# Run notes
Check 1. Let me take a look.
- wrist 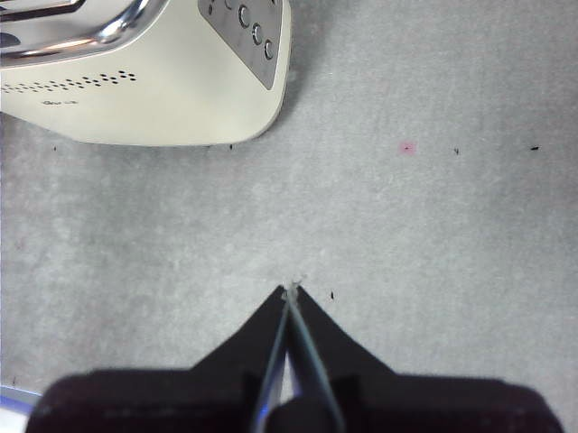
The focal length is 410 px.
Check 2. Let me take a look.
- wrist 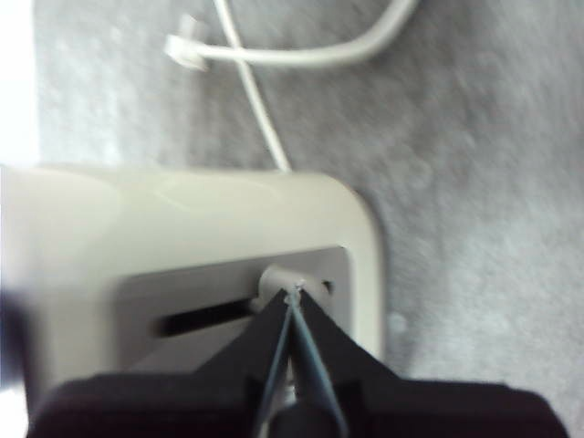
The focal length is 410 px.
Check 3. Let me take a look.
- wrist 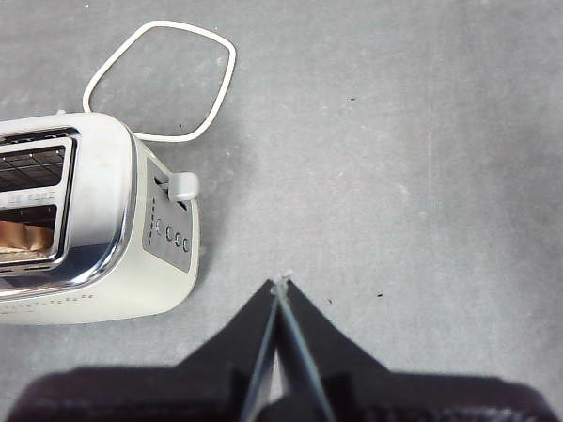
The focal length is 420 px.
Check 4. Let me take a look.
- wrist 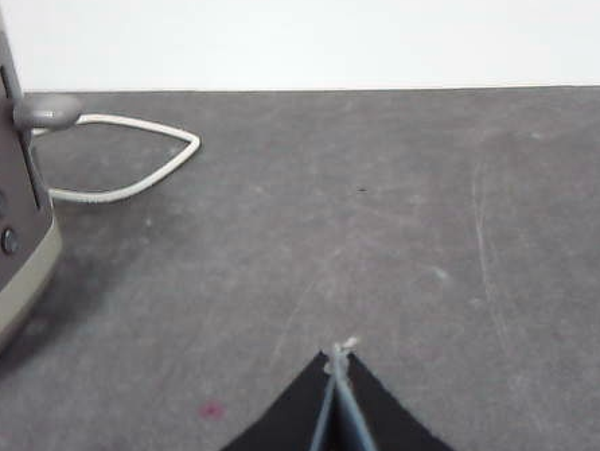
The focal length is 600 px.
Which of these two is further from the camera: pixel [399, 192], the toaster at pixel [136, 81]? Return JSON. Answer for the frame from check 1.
{"answer": "pixel [399, 192]"}
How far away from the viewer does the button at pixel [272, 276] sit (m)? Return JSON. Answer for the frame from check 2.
{"answer_m": 0.153}
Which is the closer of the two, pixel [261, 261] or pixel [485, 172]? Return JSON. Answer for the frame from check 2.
{"answer": "pixel [261, 261]"}
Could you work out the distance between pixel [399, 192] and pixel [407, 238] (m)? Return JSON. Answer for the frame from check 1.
{"answer_m": 0.038}
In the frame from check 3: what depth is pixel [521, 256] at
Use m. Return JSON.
{"answer_m": 0.441}
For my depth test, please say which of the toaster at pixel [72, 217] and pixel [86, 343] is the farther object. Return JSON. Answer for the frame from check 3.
{"answer": "pixel [86, 343]"}
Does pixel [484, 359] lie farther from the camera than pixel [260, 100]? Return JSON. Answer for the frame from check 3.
{"answer": false}
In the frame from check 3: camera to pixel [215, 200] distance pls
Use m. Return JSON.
{"answer_m": 0.515}
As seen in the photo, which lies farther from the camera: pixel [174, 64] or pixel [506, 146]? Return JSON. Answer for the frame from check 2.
{"answer": "pixel [174, 64]"}
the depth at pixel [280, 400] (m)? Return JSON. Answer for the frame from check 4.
{"answer_m": 0.103}
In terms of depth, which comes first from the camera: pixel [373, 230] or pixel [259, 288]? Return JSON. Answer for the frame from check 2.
{"answer": "pixel [259, 288]"}
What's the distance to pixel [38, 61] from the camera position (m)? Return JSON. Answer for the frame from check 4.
{"answer_m": 0.749}
